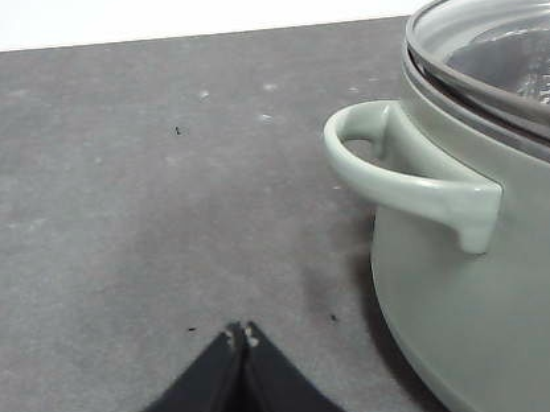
Along the viewing direction, how far away is the point at (345, 41)?
Close to 69.4 centimetres.
Judging from the image, how far is the point at (48, 390) from the point at (497, 127)?
It comes to 22.3 centimetres.
What's the camera depth reading for the point at (522, 362)?
I'd estimate 20.0 centimetres.
Camera distance of the point at (48, 390)?
Maybe 27.4 centimetres.
What is the true 3D distance from the point at (345, 41) to the point at (77, 353)?
roughly 51.1 centimetres
